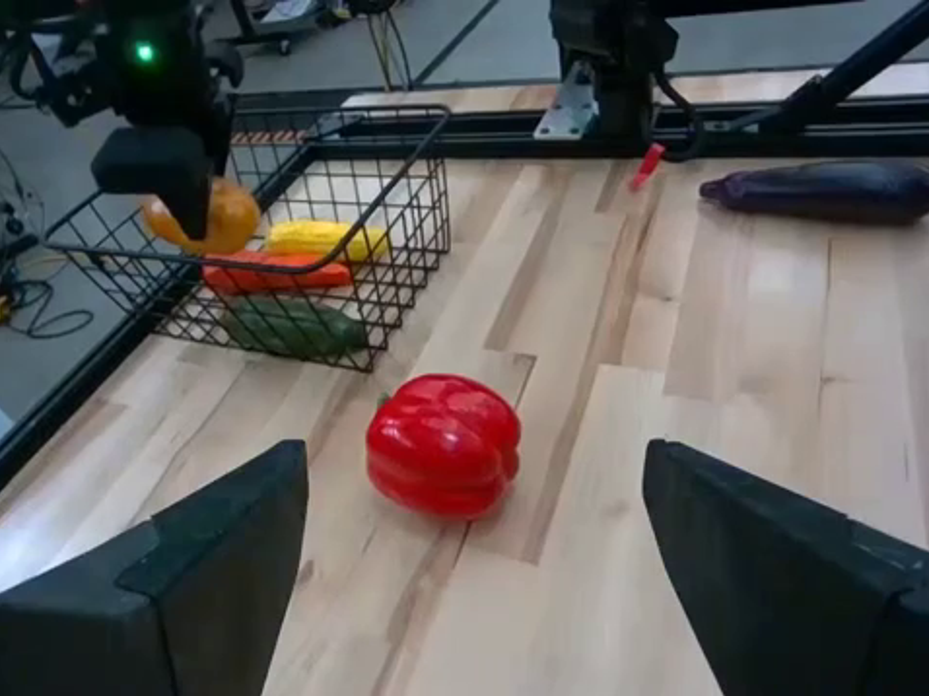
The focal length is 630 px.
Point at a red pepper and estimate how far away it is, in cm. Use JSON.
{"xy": [444, 428], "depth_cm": 33.7}
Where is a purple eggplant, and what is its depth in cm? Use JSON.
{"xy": [858, 191], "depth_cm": 46.3}
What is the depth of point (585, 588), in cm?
32.6
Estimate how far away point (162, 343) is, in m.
0.57
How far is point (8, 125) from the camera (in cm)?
415.2
